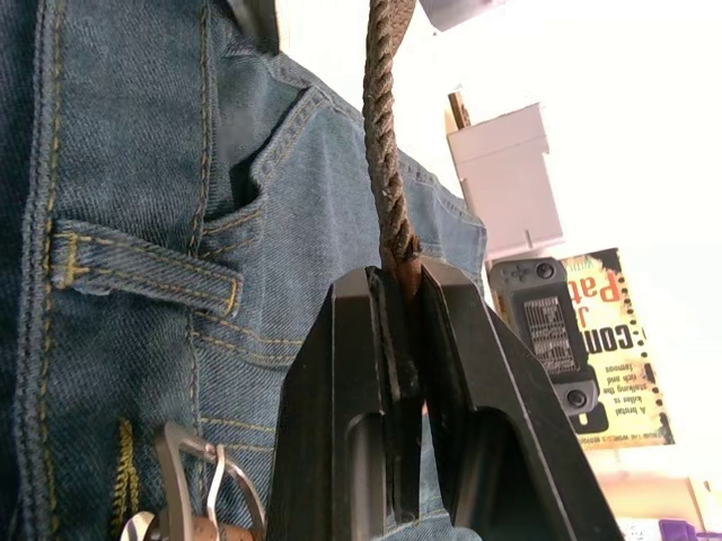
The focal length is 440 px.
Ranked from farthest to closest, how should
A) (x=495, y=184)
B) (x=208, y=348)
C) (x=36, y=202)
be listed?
(x=495, y=184) > (x=208, y=348) > (x=36, y=202)

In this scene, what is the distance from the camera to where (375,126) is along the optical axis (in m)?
0.081

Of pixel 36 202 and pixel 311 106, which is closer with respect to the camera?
pixel 36 202

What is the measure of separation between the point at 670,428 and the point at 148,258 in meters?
0.660

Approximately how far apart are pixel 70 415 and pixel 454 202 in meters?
0.410

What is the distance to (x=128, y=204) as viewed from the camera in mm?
112

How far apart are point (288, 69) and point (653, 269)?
0.618 m

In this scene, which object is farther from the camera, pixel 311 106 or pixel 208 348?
pixel 311 106

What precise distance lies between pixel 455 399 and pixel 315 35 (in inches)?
10.66

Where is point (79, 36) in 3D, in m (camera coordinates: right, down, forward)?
(-0.069, -0.056, 0.109)

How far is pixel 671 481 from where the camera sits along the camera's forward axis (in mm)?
533

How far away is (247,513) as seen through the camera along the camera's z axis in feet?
0.393

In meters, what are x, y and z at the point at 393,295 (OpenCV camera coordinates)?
(0.006, 0.006, 0.077)

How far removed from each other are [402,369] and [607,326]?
64.4 cm

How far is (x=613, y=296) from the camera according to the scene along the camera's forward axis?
61.2 centimetres

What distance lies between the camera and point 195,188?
0.430 feet

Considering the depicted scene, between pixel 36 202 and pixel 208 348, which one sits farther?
pixel 208 348

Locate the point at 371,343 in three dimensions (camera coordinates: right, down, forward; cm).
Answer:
(0.2, 1.2, 6.4)

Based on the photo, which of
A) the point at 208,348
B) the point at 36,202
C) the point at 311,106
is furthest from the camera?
the point at 311,106

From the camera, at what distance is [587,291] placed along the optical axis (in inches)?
24.64

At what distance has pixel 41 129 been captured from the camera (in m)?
0.098

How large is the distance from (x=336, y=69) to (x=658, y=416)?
22.77 inches

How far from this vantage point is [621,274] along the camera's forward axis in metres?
0.616
